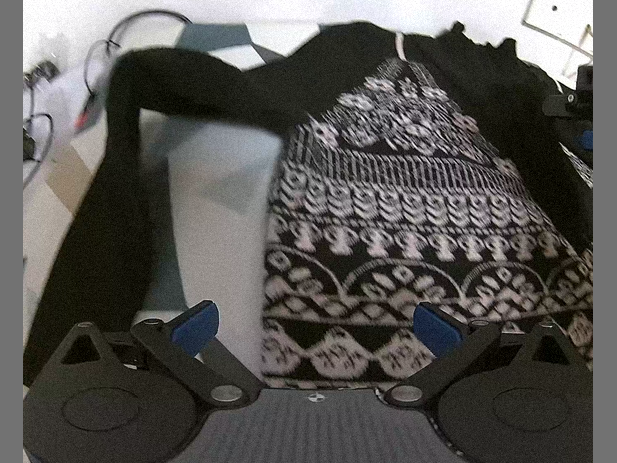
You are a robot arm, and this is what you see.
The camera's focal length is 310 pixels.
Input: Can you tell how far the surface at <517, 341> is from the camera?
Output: roughly 7.6 cm
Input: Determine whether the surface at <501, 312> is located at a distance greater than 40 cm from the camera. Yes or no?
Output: no
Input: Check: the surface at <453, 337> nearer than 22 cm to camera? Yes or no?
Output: yes
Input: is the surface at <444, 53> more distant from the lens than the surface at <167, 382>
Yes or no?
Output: yes
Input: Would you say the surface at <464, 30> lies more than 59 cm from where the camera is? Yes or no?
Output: no
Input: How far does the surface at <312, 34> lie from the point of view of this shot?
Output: roughly 32.9 cm
